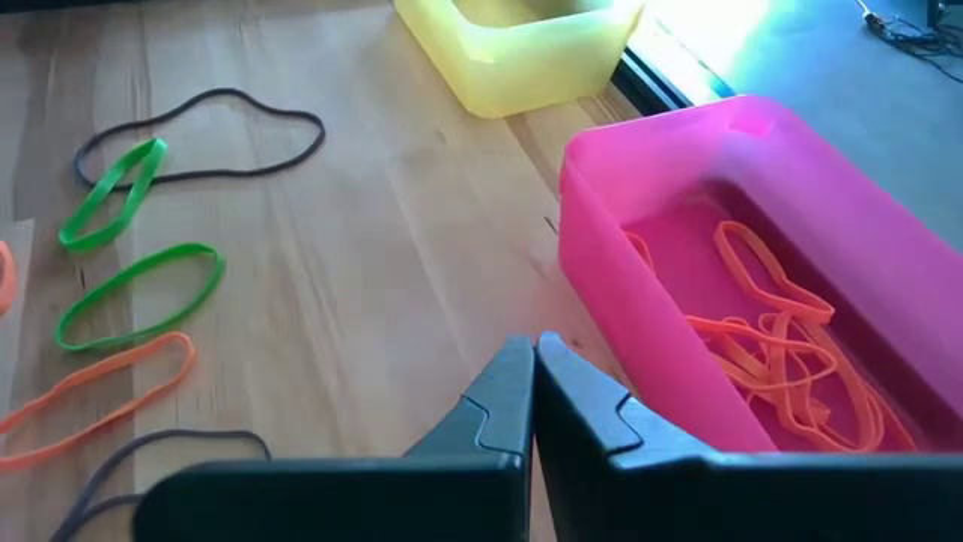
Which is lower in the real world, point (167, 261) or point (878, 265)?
point (167, 261)
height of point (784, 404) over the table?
~19mm
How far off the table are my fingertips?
~106mm
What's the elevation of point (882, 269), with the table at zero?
~41mm
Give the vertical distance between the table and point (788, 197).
~34mm
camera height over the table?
~205mm
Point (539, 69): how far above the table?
~34mm
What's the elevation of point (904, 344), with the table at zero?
~24mm
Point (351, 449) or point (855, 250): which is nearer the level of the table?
point (351, 449)
